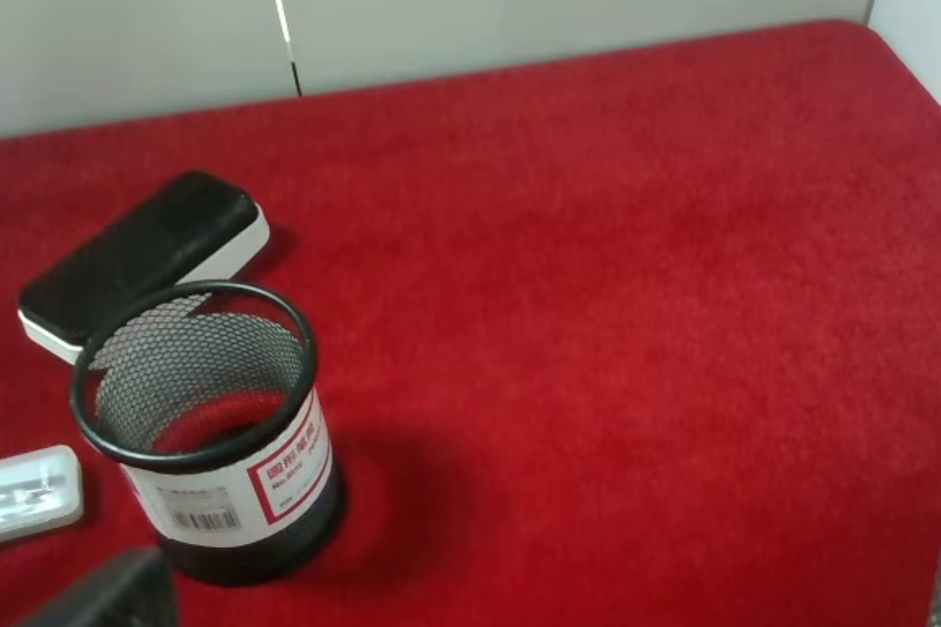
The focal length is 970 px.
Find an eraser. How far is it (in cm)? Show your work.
Position in the image: (138, 259)
Opposite edges: (40, 344), (247, 193)
Size in pixels = √((247 - 40)² + (344 - 193)²) = 256 px
Physical size ≈ 12.8 cm
Depth = focal length × physical size / size in pixels = 970 × 12.8 / 256 = 48.5 cm
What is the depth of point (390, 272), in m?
0.531
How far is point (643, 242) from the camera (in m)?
0.540
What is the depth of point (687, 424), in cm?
45.5
